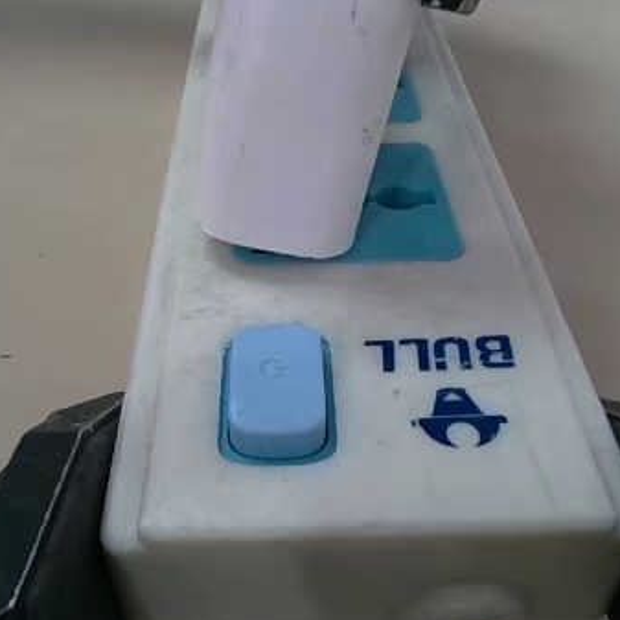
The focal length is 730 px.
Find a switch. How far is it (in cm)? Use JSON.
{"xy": [273, 389], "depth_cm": 7.8}
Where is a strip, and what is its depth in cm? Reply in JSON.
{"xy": [368, 407], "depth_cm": 8.0}
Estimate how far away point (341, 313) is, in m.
0.090
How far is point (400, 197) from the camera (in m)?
0.109
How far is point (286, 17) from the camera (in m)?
0.081
